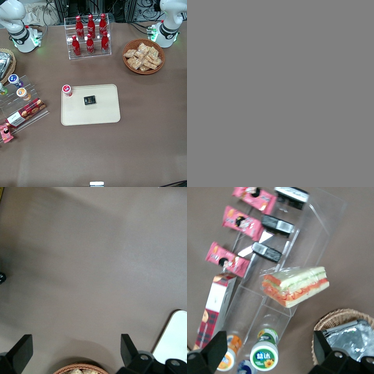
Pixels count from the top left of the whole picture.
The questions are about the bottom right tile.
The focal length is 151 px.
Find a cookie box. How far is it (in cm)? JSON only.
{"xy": [213, 311], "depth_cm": 40.4}
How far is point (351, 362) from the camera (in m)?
0.095
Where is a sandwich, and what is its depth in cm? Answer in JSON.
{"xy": [295, 286], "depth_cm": 26.0}
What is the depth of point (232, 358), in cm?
35.8
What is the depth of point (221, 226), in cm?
48.1
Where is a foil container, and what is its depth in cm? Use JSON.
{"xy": [355, 341], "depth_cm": 47.5}
